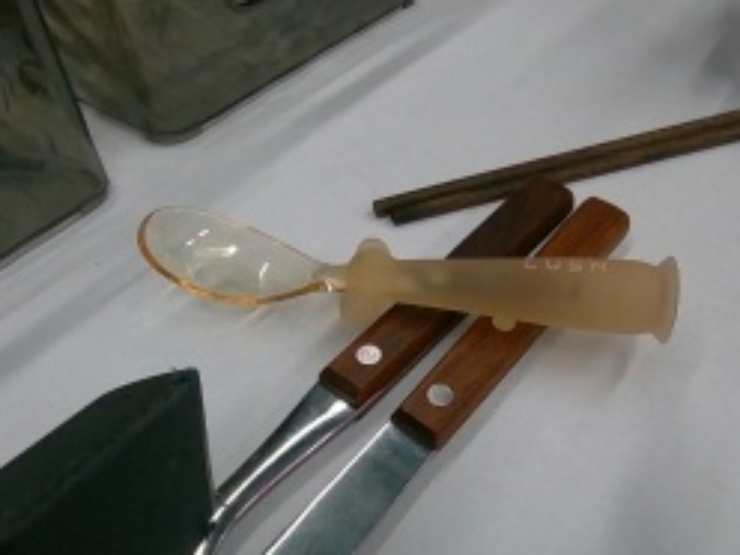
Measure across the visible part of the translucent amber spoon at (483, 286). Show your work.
Actual size ≈ 12.5 cm
Edge pixels: (142, 251), (677, 306)
Size in pixels = √((677 - 142)² + (306 - 251)²) = 538 px
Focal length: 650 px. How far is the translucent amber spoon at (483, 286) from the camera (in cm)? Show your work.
Distance = focal length × actual size / size in pixels = 650 × 12.5 / 538 = 15.1 cm
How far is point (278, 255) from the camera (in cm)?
16.6
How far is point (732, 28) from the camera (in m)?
0.30
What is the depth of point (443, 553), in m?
0.13
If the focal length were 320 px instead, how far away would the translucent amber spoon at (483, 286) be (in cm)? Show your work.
Distance = focal length × actual size / size in pixels = 320 × 12.5 / 538 = 7.4 cm
